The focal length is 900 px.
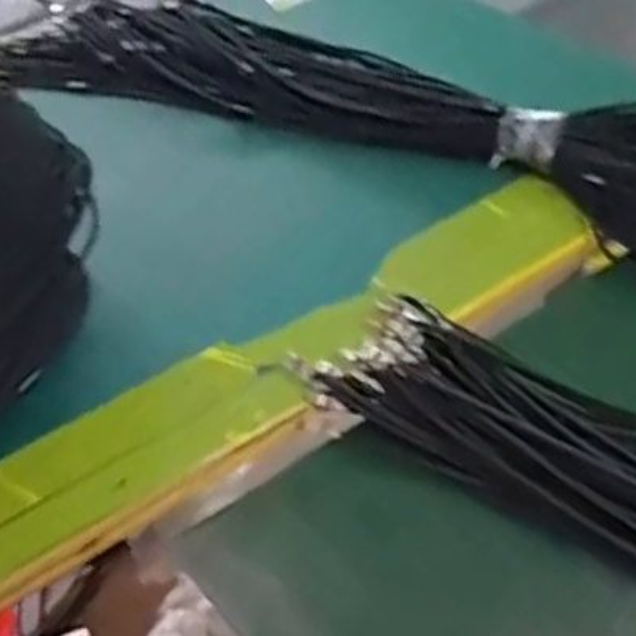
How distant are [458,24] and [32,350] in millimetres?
664

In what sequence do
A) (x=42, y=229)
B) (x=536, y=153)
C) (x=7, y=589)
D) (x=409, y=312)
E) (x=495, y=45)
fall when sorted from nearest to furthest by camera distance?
1. (x=7, y=589)
2. (x=42, y=229)
3. (x=409, y=312)
4. (x=536, y=153)
5. (x=495, y=45)

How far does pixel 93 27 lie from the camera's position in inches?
37.09

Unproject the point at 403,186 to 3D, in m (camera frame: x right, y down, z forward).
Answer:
(0.068, -0.105, 0.726)

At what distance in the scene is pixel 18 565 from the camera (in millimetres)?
486

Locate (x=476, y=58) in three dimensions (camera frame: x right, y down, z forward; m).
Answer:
(0.177, -0.290, 1.018)

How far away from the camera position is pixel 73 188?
1.783ft

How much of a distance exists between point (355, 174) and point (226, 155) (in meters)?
0.126

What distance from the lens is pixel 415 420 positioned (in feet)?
1.733

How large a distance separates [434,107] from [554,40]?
1.038 feet

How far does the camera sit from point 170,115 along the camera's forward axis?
83.6cm

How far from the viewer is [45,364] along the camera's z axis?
584 mm

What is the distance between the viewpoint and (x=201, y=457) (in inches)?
20.91

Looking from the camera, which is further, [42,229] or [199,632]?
[199,632]

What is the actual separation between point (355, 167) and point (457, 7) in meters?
0.371

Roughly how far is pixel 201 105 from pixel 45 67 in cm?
18.3

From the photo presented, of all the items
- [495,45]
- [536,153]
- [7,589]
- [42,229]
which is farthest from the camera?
[495,45]

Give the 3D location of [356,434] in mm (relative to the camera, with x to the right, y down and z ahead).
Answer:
(23, 70, 537)

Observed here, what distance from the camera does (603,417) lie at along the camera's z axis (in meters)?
0.512

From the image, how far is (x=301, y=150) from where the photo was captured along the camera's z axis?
778 millimetres

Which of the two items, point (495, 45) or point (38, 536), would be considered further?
point (495, 45)

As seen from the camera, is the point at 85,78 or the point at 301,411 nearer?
the point at 301,411

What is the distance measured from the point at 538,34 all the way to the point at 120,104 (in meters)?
0.458
